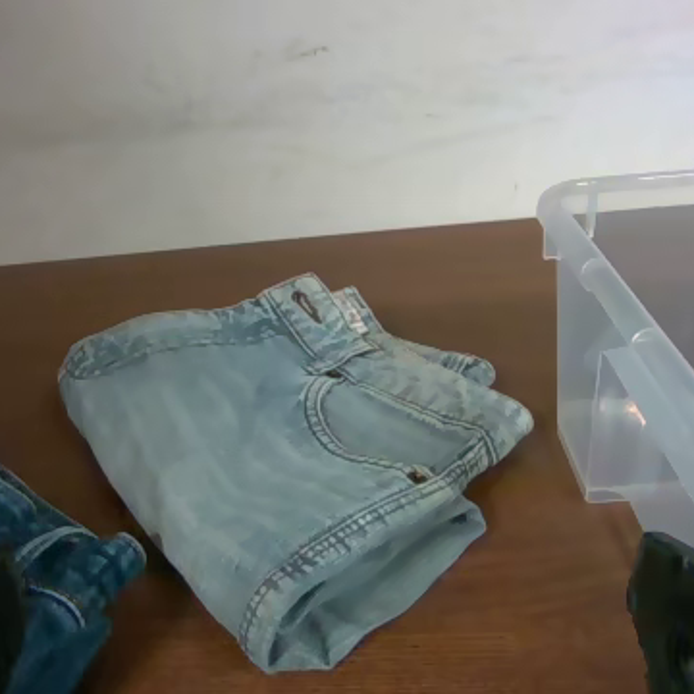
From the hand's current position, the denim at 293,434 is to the left.
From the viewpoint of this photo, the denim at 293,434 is 33.2 cm away.
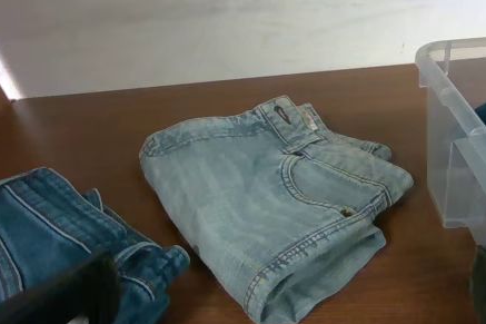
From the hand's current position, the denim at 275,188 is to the left.
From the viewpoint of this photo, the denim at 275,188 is 33.3 cm away.
